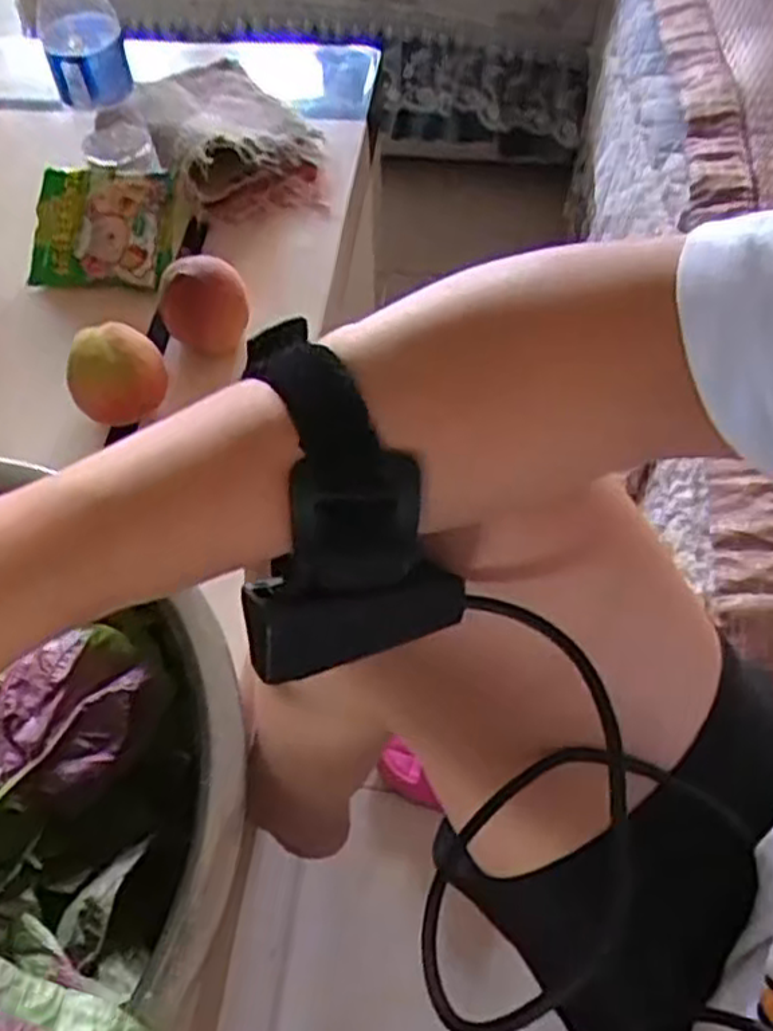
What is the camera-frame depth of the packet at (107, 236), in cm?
75.5
